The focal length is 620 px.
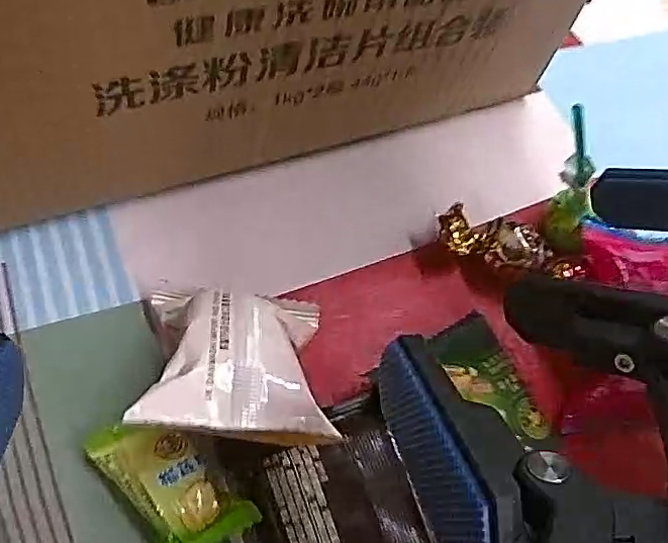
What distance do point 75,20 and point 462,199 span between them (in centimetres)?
15.2

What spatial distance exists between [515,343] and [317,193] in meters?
0.086

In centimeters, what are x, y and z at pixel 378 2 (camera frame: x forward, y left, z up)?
(15.7, -1.4, 7.2)

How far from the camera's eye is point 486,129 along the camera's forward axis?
24.4 centimetres

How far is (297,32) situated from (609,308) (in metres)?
0.104

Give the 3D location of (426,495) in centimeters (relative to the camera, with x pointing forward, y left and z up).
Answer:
(9.8, -1.6, -3.7)

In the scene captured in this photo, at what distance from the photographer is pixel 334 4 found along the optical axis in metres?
0.151

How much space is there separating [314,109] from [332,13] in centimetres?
4.1

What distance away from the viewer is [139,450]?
0.156 m

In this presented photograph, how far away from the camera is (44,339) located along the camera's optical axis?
0.569ft

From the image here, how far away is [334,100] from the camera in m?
0.192

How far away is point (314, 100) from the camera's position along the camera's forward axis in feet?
0.614

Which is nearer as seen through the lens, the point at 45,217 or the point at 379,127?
the point at 45,217

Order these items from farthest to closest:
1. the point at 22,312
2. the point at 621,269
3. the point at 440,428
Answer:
the point at 621,269 → the point at 22,312 → the point at 440,428

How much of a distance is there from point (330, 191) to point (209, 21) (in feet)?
0.292

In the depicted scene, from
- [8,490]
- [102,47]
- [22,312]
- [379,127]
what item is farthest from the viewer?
[379,127]

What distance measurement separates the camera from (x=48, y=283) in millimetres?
181

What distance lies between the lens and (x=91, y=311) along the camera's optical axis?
181 mm

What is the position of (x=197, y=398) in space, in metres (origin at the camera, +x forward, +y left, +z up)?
(0.136, 0.030, -0.029)

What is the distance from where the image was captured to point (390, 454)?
0.167 metres

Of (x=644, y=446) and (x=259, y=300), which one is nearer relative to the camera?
(x=259, y=300)

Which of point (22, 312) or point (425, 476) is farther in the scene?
point (22, 312)
